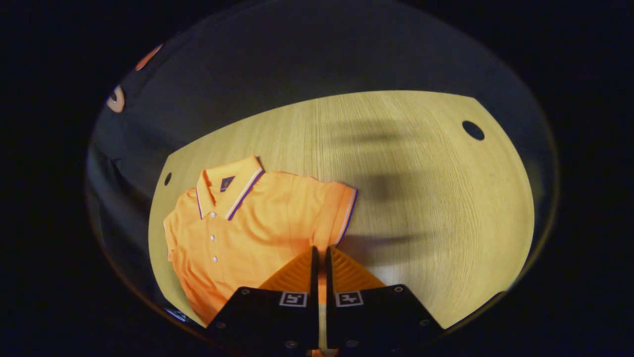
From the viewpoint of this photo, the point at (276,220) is 0.200 metres away.
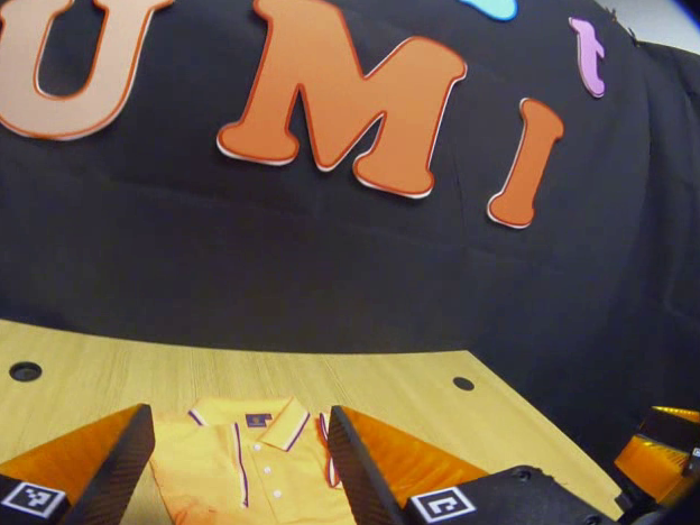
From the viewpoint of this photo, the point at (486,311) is 0.872 metres away.
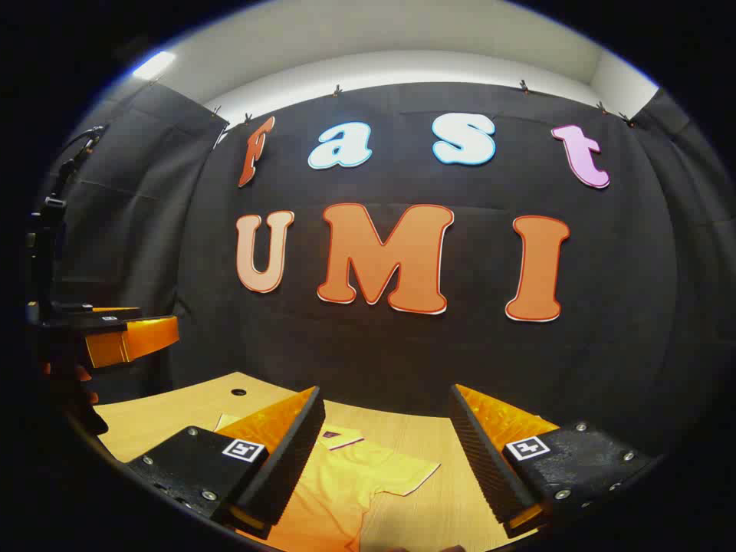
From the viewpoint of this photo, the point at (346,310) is 0.663 metres away.
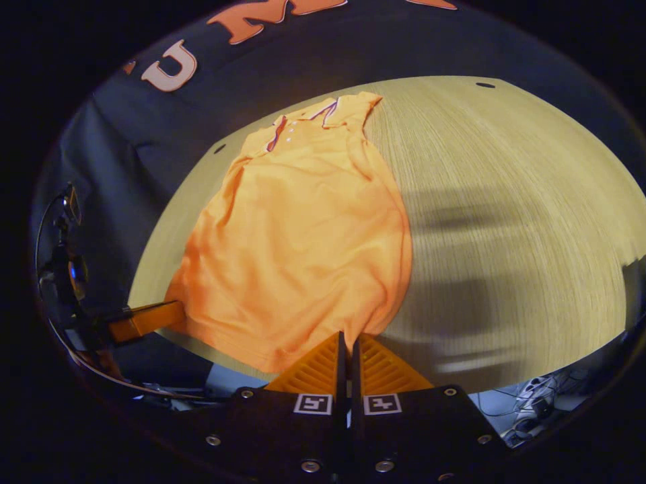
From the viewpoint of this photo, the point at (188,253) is 0.263 metres away.
